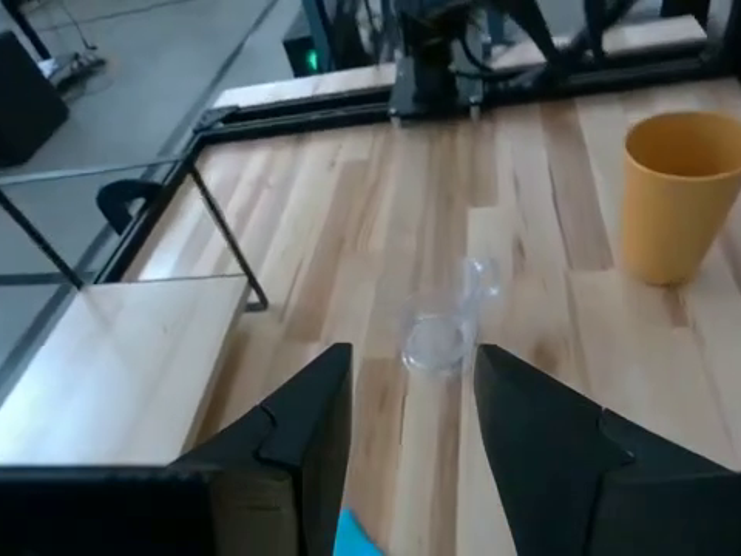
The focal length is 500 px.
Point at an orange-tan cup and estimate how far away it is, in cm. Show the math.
Position in the image: (690, 149)
Endpoints: (686, 280), (694, 113)
Span in the image = √((694 − 686)² + (280 − 113)²) = 167 px
Physical span ≈ 13.4 cm
Depth = focal length × physical span / span in the image = 500 × 13.4 / 167 = 40.1 cm
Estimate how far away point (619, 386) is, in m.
0.380
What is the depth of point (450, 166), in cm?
61.9
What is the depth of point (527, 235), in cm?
51.2
